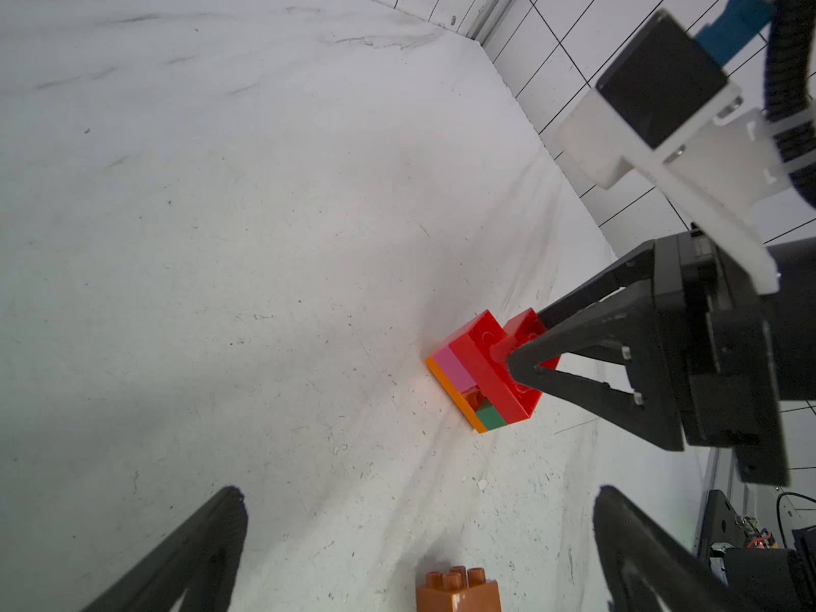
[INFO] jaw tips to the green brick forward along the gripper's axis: 0.112m
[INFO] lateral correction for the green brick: 0.049m to the right
